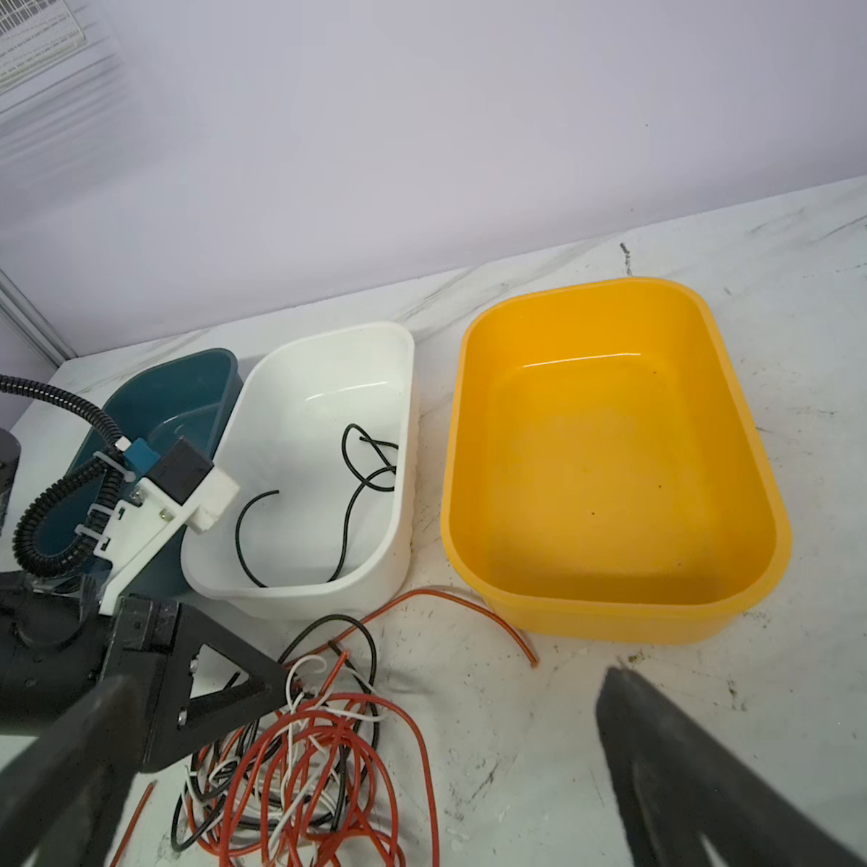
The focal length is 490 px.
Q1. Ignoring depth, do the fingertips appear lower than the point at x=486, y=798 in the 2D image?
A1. No

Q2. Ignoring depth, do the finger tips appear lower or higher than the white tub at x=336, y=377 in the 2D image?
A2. Lower

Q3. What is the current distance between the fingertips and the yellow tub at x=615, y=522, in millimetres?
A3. 273mm

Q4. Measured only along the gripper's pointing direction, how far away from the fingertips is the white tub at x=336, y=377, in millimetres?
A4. 385mm

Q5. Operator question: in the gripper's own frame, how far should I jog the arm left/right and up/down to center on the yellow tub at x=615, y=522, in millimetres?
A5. 165mm to the right; 109mm down

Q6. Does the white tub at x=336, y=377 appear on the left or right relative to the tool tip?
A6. Left

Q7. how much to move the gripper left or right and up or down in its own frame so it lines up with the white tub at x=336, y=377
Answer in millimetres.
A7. 22mm to the left; 94mm down

